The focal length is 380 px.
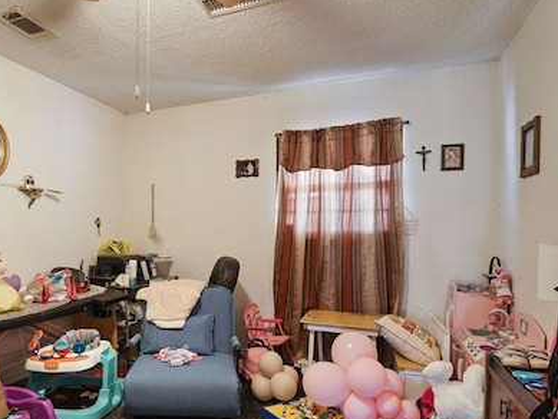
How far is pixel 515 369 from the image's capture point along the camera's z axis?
5.66 feet

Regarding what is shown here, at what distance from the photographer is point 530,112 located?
2.66 metres

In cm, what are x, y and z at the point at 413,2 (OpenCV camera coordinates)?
(76, -123, 250)

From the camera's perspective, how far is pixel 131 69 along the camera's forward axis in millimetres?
3102

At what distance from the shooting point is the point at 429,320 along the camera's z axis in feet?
11.3

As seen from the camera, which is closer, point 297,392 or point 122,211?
point 297,392

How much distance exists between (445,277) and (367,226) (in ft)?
2.46

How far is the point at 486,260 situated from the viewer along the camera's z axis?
3.40 meters

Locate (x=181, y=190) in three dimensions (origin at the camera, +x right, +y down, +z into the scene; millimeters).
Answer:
(-1109, -212, 4077)

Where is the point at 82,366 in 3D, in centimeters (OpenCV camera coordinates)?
(-123, 98, 213)

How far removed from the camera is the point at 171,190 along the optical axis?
4.10 meters

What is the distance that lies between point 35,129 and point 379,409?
342 centimetres

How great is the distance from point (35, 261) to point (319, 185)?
267 centimetres

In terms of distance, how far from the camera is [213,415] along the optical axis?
7.23 ft

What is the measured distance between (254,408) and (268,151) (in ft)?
7.73

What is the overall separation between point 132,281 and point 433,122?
301cm

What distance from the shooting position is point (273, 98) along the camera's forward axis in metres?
3.89

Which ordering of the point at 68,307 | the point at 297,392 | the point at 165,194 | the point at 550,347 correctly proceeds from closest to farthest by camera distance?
the point at 550,347
the point at 68,307
the point at 297,392
the point at 165,194

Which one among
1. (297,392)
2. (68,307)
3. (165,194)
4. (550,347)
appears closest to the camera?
(550,347)

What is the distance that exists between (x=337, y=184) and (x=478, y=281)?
1378 millimetres

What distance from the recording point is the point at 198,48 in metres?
2.82

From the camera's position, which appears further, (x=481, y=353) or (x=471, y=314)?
(x=471, y=314)
